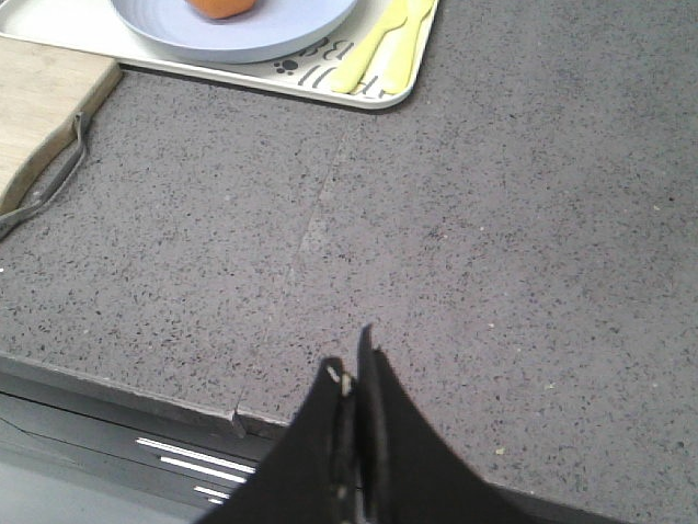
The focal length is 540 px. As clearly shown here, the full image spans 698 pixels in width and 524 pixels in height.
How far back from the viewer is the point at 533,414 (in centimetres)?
29.4

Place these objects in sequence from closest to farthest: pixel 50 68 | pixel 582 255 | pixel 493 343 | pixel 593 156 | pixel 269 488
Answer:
pixel 269 488 < pixel 493 343 < pixel 582 255 < pixel 593 156 < pixel 50 68

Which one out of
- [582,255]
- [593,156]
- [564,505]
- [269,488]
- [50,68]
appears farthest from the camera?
[50,68]

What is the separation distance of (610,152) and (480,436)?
239mm

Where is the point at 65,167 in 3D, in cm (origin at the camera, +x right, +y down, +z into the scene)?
(-19.8, -6.6, 37.8)

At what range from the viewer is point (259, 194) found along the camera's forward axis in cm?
37.5

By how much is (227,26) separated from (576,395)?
1.304 feet

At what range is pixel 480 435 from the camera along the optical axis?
0.289m

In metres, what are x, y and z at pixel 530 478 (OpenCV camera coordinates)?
(0.092, 0.109, 0.277)

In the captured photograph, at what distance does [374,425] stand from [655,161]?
0.392 m

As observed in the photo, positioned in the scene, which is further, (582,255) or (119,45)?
(119,45)

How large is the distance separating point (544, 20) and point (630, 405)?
35.3 cm

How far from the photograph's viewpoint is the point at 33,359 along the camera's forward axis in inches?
12.20

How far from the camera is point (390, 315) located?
0.326 meters

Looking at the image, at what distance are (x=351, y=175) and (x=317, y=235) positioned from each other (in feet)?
0.186

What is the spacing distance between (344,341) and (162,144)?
8.23 inches

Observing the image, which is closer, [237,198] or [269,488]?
[269,488]

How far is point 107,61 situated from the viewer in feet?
1.407

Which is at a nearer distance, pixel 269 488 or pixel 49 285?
pixel 269 488

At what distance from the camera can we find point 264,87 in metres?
0.421

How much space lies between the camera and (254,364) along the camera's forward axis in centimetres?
30.9

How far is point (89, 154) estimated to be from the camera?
0.396 m

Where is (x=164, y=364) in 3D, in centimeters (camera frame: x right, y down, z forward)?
(-10.4, 5.8, 30.8)
